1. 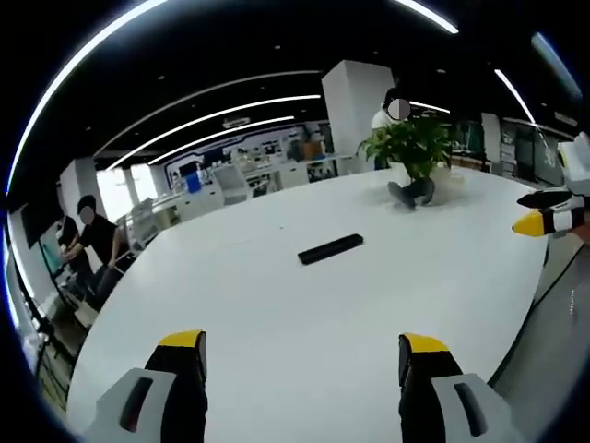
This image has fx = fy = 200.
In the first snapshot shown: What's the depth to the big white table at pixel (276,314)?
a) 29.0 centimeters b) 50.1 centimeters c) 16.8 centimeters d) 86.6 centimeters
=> a
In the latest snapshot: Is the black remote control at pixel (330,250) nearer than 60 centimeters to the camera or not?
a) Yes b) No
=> a
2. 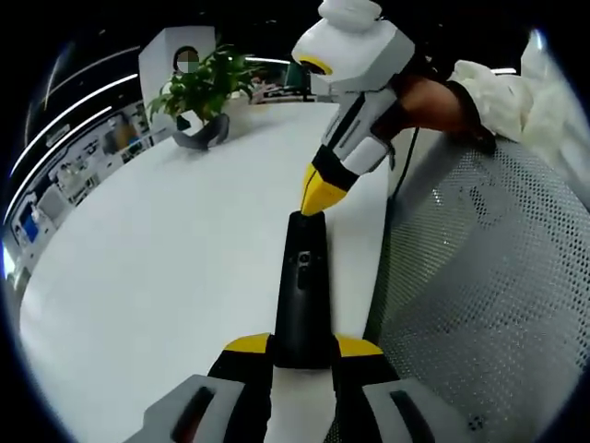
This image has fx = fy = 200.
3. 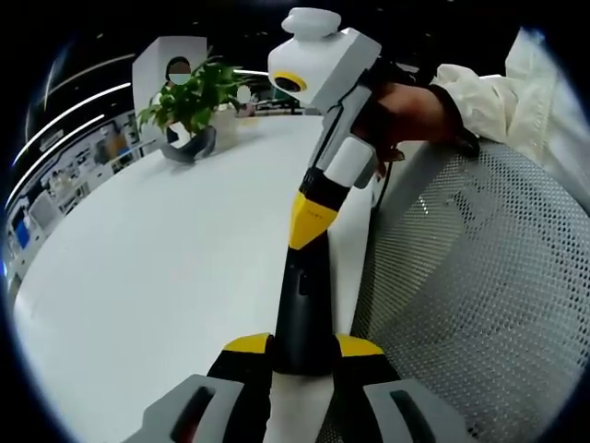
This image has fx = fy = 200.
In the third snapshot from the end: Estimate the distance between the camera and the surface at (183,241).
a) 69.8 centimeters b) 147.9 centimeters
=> a
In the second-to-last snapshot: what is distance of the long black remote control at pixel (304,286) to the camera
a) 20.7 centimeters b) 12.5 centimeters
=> b
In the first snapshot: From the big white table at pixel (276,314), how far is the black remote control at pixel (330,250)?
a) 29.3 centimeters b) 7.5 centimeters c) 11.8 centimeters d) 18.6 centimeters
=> d
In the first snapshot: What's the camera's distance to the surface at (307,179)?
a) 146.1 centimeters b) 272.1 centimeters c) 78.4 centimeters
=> b
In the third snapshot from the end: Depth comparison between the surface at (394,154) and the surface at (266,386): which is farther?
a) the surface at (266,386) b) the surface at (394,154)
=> b
